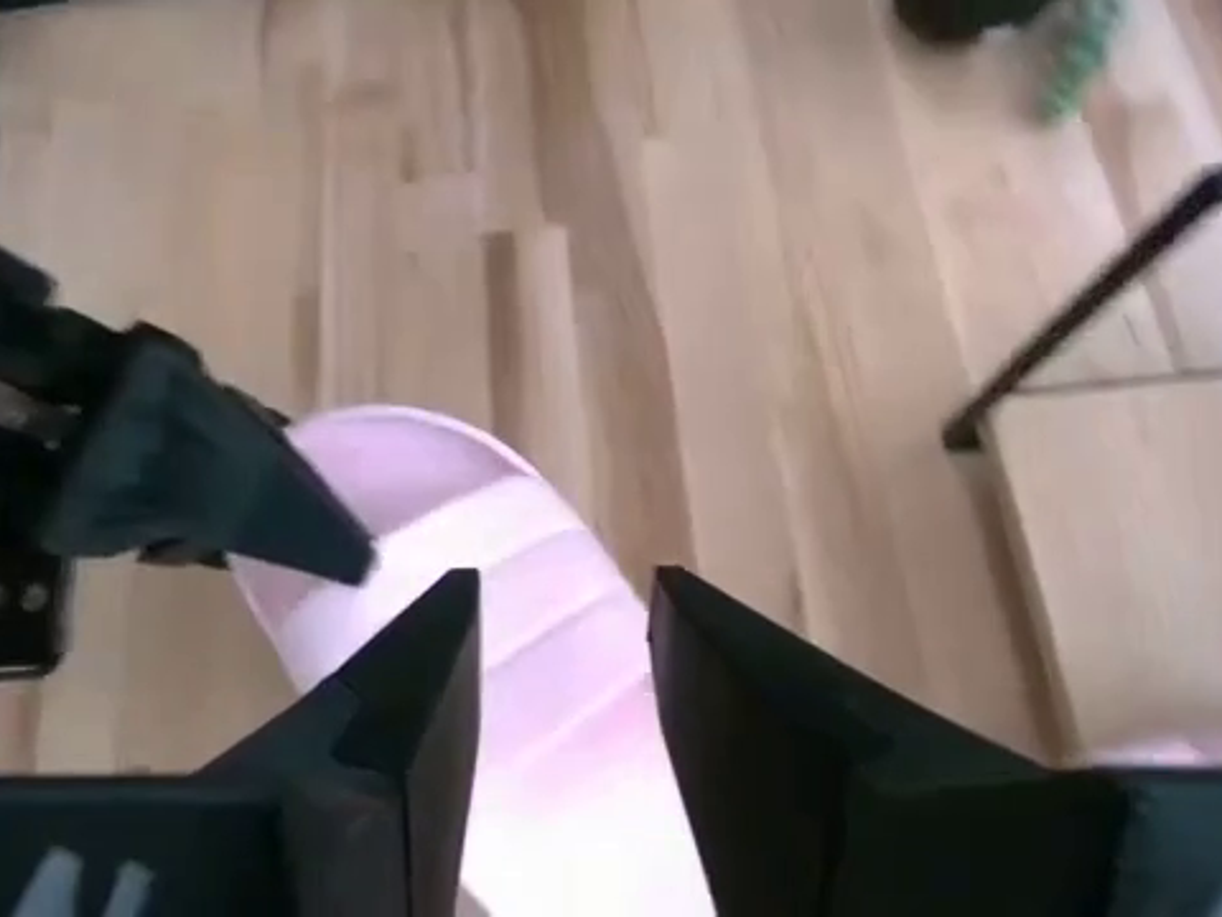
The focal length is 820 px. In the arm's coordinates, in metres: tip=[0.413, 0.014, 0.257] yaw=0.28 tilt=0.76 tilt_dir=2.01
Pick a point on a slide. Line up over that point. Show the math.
Slide: pixel (347, 485)
Going straight down, the gripper lands at: (603, 691)
Error right in the picture ≈ -0.070 m
Error up in the picture ≈ 0.058 m
Picture right, in the arm's axes = (cos(yaw), sin(yaw)) = (cos(0.28), sin(0.28)) = (0.961, 0.276)
Picture up, in the arm's axes = (-sin(yaw), cos(yaw)) = (-0.276, 0.961)
Move = error right × picture right + error up × picture up = -0.070 × (0.961, 0.276) + 0.058 × (-0.276, 0.961) = (-0.083, 0.036) m
Target = tip + move = (0.413, 0.014) + (-0.083, 0.036) = (0.330, 0.050) m
Distance to move = √((-0.083)² + 0.036²) = 0.090 m
Lined up already (within 0.02 m)? 0.090 ≥ 0.02, so no
